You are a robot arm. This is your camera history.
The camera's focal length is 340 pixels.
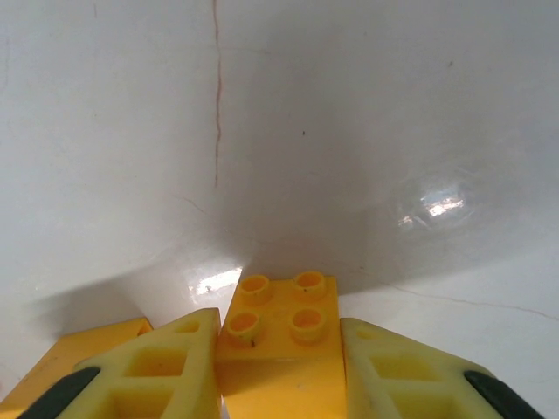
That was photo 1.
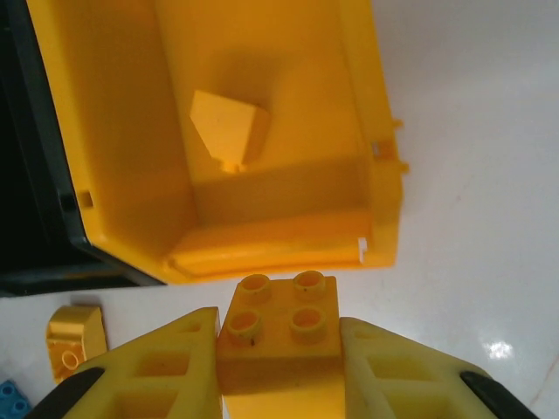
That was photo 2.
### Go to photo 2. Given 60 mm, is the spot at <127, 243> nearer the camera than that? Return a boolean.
false

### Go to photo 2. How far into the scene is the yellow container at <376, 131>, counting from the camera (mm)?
The yellow container at <376, 131> sits about 108 mm away.

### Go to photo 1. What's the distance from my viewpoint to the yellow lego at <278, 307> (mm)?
Around 94 mm.

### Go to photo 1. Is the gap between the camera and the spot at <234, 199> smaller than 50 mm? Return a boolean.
false

